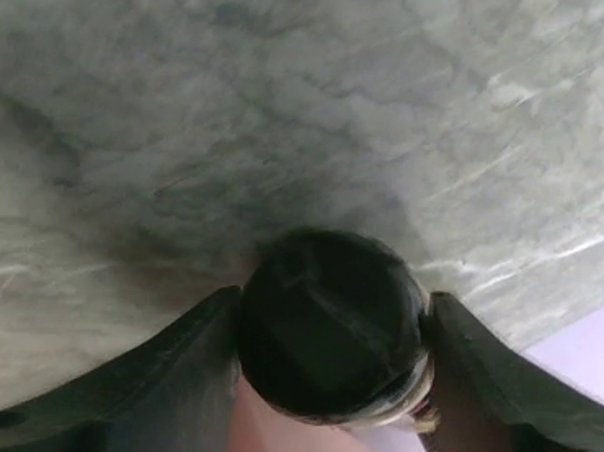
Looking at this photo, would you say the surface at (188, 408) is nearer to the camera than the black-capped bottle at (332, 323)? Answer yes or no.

Yes

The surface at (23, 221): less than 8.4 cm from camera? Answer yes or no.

No

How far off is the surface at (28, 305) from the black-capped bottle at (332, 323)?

5.9 cm

